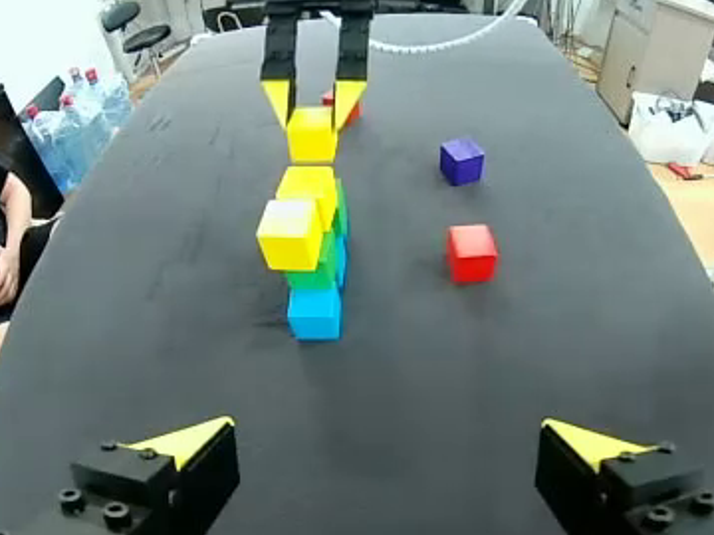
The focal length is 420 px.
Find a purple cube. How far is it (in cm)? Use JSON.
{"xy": [461, 155], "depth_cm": 36.0}
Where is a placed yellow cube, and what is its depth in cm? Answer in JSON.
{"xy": [312, 135], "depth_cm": 27.2}
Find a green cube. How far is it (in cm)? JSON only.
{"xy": [324, 274], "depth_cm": 26.2}
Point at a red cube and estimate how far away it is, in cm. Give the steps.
Position in the image: (471, 244)
Endpoints: (468, 224), (475, 279)
Size in pixels = √((475 - 468)² + (279 - 224)²) = 55 px
Real size ≈ 4.1 cm
Depth = focal length × real size / size in pixels = 420 × 4.1 / 55 = 31.3 cm
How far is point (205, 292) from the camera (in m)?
0.315
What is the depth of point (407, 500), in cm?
21.8
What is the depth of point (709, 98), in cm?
162.6
